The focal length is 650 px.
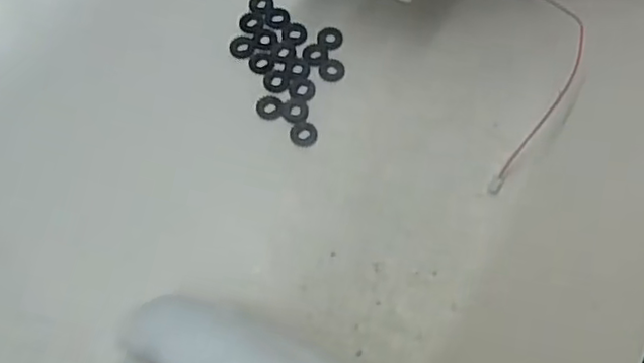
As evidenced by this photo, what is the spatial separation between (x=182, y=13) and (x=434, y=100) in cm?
11.6

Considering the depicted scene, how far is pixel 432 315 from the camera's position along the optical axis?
22.6cm

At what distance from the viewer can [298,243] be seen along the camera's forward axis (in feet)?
0.783

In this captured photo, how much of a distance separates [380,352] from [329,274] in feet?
0.104

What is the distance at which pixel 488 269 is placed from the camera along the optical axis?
9.18 inches

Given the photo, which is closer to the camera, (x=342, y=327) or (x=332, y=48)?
(x=342, y=327)

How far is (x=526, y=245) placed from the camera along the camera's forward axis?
0.237 metres

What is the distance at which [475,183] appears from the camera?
244 millimetres

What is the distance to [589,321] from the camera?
22.7 cm

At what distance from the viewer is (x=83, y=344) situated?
22.4cm

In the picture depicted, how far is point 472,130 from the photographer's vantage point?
0.253 meters

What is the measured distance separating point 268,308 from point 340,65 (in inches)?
4.04

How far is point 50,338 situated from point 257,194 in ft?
0.288

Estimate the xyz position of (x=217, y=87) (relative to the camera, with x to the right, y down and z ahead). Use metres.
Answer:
(-0.043, -0.038, 0.261)

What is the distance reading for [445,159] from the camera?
0.248 metres

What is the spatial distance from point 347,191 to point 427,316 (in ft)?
0.176

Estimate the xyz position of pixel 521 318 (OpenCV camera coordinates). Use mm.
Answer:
(68, 46, 226)

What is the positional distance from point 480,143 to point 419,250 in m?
0.049

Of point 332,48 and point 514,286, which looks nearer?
point 514,286

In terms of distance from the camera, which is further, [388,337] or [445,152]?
[445,152]

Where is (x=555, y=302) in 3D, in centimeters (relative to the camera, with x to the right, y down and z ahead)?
(8.0, 4.1, 22.9)
